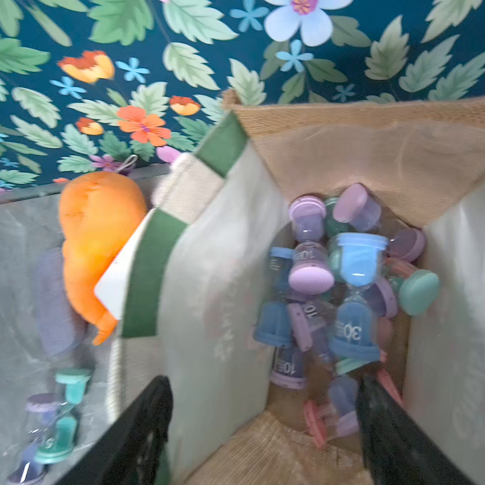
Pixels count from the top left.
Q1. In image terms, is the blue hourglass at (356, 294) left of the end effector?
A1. No

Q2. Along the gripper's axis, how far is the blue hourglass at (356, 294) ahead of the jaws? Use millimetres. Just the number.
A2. 153

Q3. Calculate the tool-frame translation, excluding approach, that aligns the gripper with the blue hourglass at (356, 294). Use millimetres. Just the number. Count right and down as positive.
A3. (98, 76)

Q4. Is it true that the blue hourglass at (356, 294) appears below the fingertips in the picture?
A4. No

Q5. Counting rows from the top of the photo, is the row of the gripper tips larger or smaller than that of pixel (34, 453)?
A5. Smaller

